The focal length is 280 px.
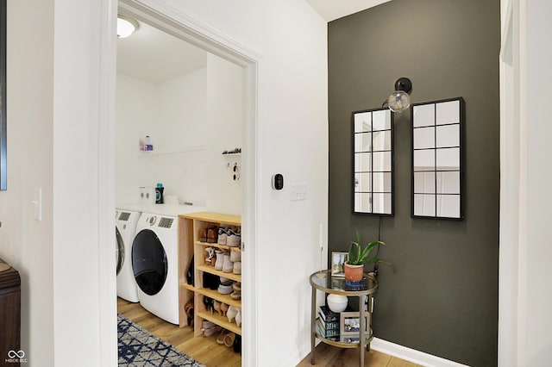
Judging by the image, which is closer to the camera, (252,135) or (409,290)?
(252,135)

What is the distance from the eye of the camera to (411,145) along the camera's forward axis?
6.47ft

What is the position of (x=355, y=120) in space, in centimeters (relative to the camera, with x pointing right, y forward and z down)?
(63, 220, -50)

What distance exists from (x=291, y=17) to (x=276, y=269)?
169 centimetres

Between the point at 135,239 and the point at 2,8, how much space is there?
2.01 metres

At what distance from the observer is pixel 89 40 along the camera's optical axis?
3.05 feet

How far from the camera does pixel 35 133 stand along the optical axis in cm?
96

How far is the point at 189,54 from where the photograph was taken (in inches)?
114

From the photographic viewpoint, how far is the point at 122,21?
218cm

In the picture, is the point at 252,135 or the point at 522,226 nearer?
the point at 522,226

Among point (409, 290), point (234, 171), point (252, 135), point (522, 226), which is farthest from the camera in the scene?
point (234, 171)

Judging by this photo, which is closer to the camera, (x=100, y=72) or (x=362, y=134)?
(x=100, y=72)

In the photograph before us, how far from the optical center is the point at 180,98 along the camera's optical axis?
11.4 feet

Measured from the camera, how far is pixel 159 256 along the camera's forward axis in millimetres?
2506

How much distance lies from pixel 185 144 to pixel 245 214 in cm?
212

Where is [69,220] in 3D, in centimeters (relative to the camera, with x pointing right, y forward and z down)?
(-65, 88, 12)

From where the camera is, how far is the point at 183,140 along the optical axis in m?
3.44

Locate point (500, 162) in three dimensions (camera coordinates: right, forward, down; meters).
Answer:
(1.33, 1.65, -0.12)

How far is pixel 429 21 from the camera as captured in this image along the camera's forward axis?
6.37ft

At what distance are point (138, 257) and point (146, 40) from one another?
2053 mm

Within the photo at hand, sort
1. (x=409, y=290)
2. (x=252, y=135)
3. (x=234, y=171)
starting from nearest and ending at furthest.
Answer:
1. (x=252, y=135)
2. (x=409, y=290)
3. (x=234, y=171)

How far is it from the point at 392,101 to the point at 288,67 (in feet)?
2.42

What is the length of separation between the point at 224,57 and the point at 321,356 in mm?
2132
